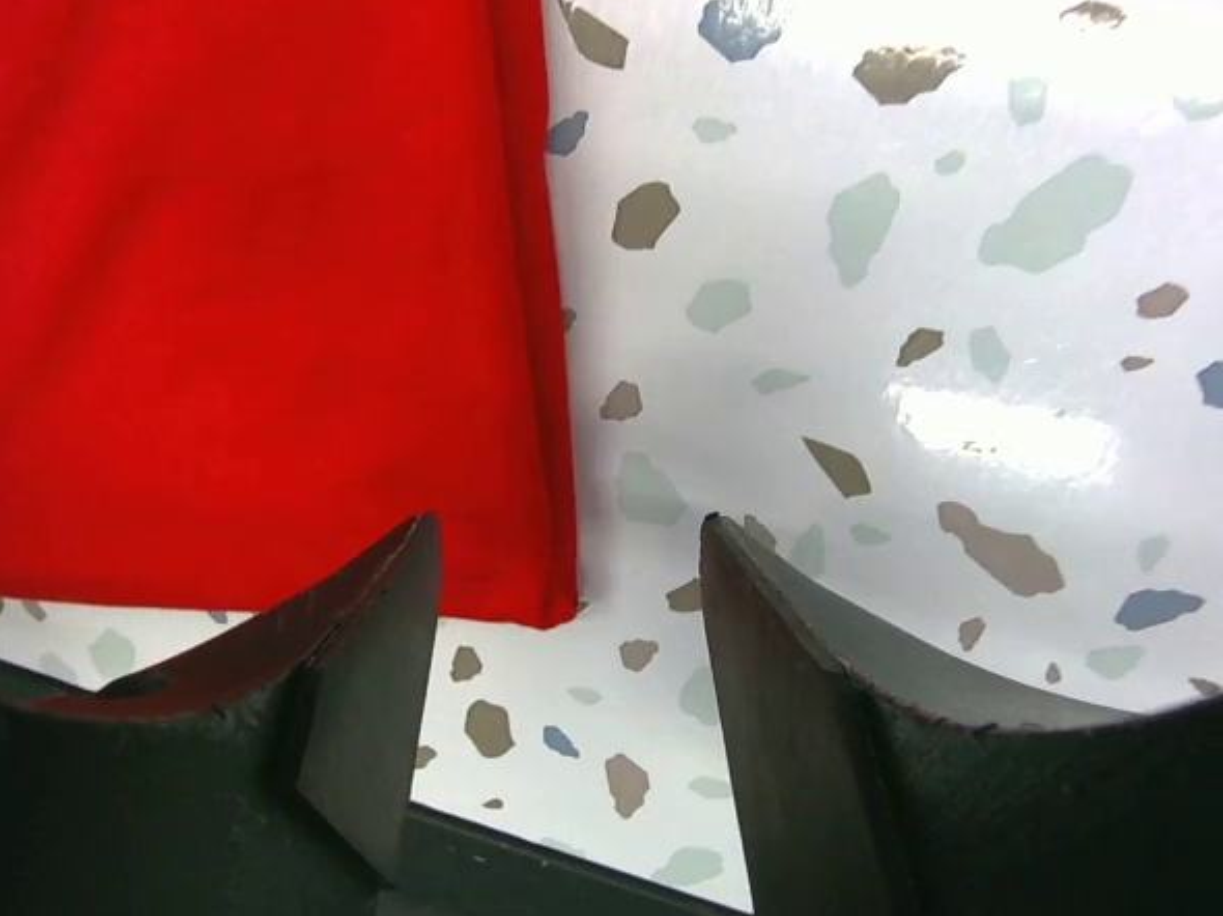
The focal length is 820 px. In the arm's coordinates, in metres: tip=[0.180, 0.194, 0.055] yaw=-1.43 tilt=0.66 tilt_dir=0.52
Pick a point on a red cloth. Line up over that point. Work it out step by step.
Red cloth: at (231, 289)
Going straight down, the gripper lands at: (625, 462)
Offset right in the picture: about -0.095 m
Offset up in the picture: about 0.039 m
Picture right, in the arm's axes = (cos(yaw), sin(yaw)) = (cos(-1.43), sin(-1.43)) = (0.140, -0.990)
Picture up, in the arm's axes = (-sin(yaw), cos(yaw)) = (0.990, 0.140)
Move = offset right * picture right + offset up * picture up = -0.095 * (0.140, -0.990) + 0.039 * (0.990, 0.140) = (0.025, 0.100) m
Target = tip + move = (0.180, 0.194) + (0.025, 0.100) = (0.205, 0.294) m
Distance to move = sqrt(0.025^2 + 0.100^2) = 0.103 m
Lined up before the move (within 0.02 m)? 0.103 >= 0.02, so no
